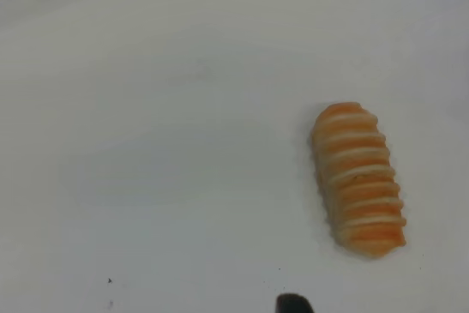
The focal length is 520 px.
### distance from camera to the bread? (Unit: meters) Roughly is fine.
About 0.45 m

### how long the bread is? (Unit: meters) Roughly is fine.
About 0.15 m

### I'm about to grab the bread. How wide is it? (Unit: meters) Roughly is fine.
About 0.07 m

